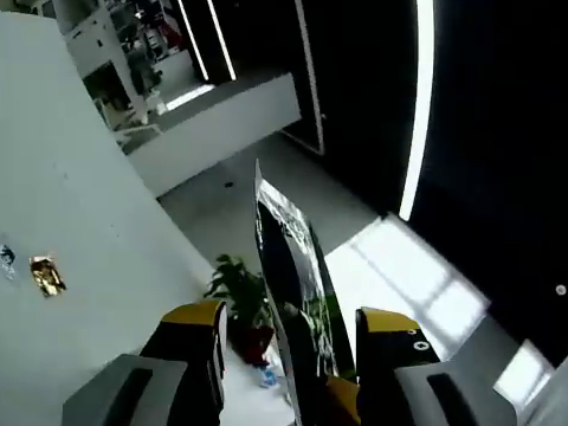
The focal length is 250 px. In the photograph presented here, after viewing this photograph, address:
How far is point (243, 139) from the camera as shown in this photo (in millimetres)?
3102

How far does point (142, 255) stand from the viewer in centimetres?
68.6

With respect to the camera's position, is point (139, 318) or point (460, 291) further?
point (460, 291)

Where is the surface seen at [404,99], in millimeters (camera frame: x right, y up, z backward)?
(1162, 1078, -2045)

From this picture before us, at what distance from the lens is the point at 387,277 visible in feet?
8.076

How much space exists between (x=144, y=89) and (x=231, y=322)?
2.875 m

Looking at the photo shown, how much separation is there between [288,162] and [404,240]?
205.5 centimetres

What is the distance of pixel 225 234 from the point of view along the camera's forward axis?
310.9 centimetres

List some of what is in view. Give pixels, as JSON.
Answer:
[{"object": "glossy dark sachet", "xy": [295, 291]}, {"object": "white tabletop", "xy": [13, 173]}]

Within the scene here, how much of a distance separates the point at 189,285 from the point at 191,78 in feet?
15.455

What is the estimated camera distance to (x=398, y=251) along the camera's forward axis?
2607 millimetres

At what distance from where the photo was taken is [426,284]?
2283mm

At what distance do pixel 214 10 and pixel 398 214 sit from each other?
4.851 m

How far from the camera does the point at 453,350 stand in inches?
69.45

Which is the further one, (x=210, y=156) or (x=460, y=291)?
(x=210, y=156)

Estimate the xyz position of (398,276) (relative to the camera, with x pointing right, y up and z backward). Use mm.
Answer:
(1214, -695, -2433)

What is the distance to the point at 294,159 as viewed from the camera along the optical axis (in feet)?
12.496

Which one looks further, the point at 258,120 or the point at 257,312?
the point at 258,120
